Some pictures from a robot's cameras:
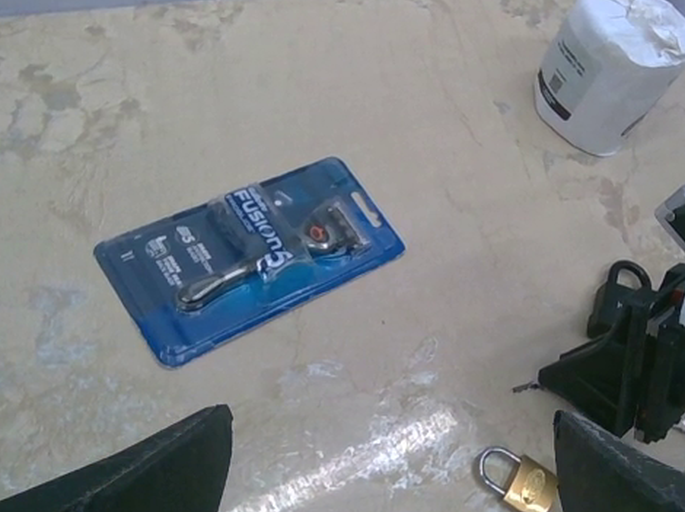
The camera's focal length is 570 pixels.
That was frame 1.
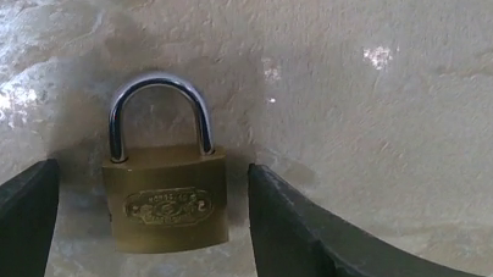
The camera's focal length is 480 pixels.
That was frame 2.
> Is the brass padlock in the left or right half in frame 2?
left
